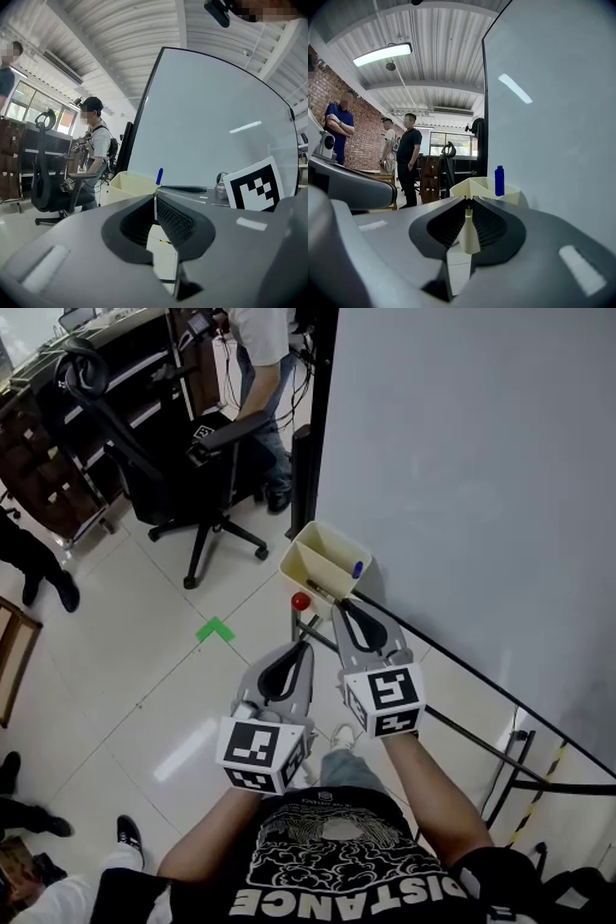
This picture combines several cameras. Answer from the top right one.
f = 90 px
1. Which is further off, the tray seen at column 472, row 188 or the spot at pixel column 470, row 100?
The spot at pixel column 470, row 100.
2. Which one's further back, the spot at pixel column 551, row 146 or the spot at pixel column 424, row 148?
The spot at pixel column 424, row 148.
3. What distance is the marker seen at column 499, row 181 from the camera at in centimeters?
11.6 centimetres.
